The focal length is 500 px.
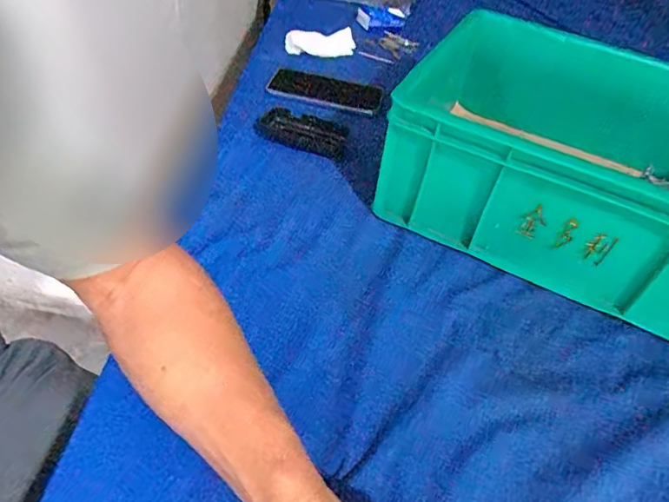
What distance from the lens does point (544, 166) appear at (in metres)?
0.425

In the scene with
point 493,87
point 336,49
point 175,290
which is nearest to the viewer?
point 175,290

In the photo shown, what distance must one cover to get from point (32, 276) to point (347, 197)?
987 millimetres

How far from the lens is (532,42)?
71.7 centimetres

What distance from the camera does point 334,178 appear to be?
61.6cm

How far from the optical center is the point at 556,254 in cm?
48.6

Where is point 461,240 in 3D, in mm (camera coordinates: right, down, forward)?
(134, -11, 528)

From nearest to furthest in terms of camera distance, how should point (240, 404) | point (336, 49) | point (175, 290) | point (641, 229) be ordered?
point (240, 404), point (175, 290), point (641, 229), point (336, 49)

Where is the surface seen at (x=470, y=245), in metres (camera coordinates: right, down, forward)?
(0.143, -0.006, 0.529)

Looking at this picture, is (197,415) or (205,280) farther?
(205,280)

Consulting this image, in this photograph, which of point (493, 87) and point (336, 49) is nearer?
point (336, 49)

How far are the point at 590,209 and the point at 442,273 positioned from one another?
6.02 inches

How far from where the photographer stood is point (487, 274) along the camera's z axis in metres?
0.521

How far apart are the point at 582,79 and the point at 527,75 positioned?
100 mm

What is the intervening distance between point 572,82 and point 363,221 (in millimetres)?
426

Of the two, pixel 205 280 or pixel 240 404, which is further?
pixel 205 280

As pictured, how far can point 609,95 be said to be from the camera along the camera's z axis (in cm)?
71.3

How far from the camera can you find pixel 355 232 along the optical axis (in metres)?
0.565

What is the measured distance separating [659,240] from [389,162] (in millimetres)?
252

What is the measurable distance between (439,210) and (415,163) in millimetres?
58

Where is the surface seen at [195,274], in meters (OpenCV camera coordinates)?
(-0.106, 0.018, 0.380)

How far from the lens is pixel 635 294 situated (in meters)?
0.468

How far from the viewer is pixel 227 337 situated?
1.155 feet
